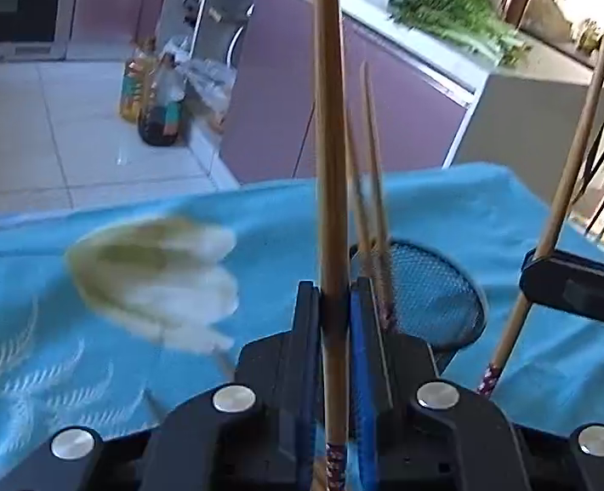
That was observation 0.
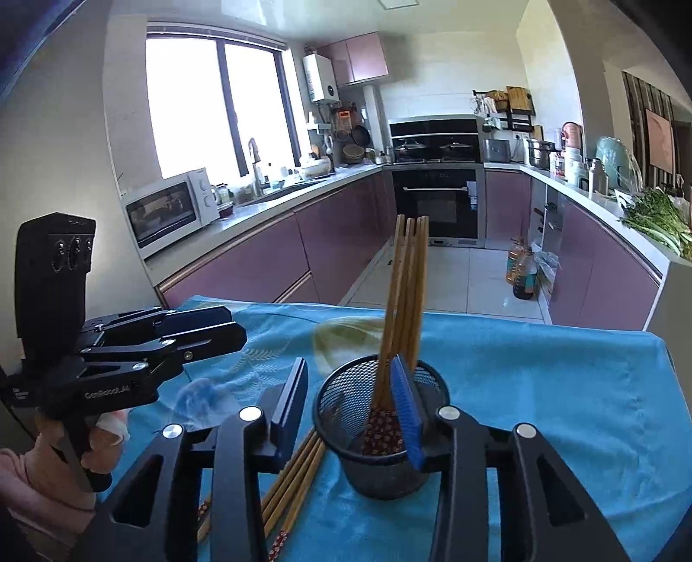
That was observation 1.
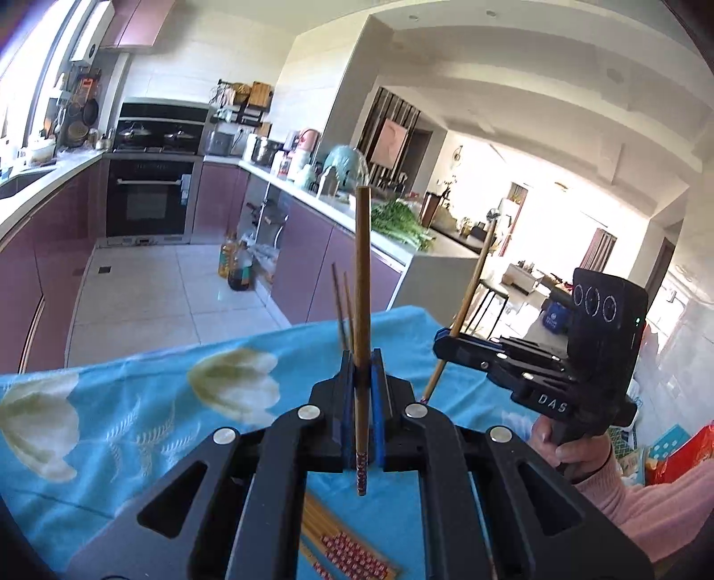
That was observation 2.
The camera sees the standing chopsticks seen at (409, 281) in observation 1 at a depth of 0.18m.
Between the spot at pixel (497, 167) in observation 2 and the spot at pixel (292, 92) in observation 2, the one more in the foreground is the spot at pixel (292, 92) in observation 2.
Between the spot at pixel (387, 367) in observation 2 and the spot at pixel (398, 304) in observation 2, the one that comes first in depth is the spot at pixel (387, 367) in observation 2.
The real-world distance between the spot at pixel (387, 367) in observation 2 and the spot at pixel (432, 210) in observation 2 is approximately 1.03m.
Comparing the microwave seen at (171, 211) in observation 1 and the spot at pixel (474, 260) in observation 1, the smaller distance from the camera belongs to the microwave seen at (171, 211) in observation 1.
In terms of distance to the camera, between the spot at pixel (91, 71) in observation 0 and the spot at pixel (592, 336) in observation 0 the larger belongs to the spot at pixel (91, 71) in observation 0.
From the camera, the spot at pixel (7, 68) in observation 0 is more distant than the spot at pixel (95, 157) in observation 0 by 0.28m.
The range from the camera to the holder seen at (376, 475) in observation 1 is 0.15m.
